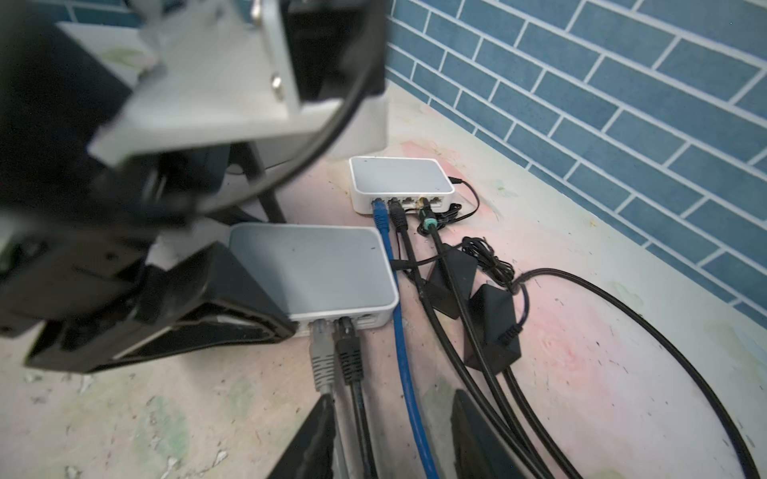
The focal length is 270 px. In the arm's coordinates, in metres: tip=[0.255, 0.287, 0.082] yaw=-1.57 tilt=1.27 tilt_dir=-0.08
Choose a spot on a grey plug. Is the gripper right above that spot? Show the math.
Grey plug: at (322, 360)
Where the gripper would land: (352, 454)
Error right in the image ≈ -0.024 m
Error up in the image ≈ 0.035 m
Image right, in the arm's axes = (cos(yaw), sin(yaw)) = (cos(-1.57), sin(-1.57)) = (0.001, -1.000)
Image up, in the arm's axes = (-sin(yaw), cos(yaw)) = (1.000, 0.001)
Move = error right × image right + error up × image up = -0.024 × (0.001, -1.000) + 0.035 × (1.000, 0.001) = (0.035, 0.024) m
Target = tip + move = (0.255, 0.287) + (0.035, 0.024) = (0.290, 0.311) m
Distance to move = √(0.035² + 0.024²) = 0.042 m
Lined up (within 0.02 m)? 0.042 ≥ 0.02, so no
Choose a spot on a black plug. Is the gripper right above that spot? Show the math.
Black plug: at (348, 352)
Where the gripper would land: (352, 454)
Error right in the image ≈ -0.010 m
Error up in the image ≈ 0.040 m
Image right, in the arm's axes = (cos(yaw), sin(yaw)) = (cos(-1.57), sin(-1.57)) = (0.001, -1.000)
Image up, in the arm's axes = (-sin(yaw), cos(yaw)) = (1.000, 0.001)
Move = error right × image right + error up × image up = -0.010 × (0.001, -1.000) + 0.040 × (1.000, 0.001) = (0.040, 0.010) m
Target = tip + move = (0.255, 0.287) + (0.040, 0.010) = (0.295, 0.297) m
Distance to move = √(0.040² + 0.010²) = 0.041 m
Lined up (within 0.02 m)? 0.041 ≥ 0.02, so no
